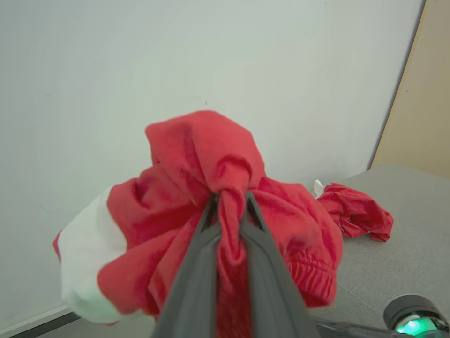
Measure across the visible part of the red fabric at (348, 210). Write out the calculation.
Real span ~ 17.7 cm
Edge pixels: (323, 193), (388, 238)
Span in pixels = sqrt((388 - 323)**2 + (238 - 193)**2) = 79 px
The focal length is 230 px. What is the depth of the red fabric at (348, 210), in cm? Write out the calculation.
Distance from the camera = focal length * real span / span in pixels = 230 * 17.7 / 79 = 51.5 cm
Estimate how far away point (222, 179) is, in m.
0.092
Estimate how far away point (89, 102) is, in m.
0.481
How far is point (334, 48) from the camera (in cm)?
92.2
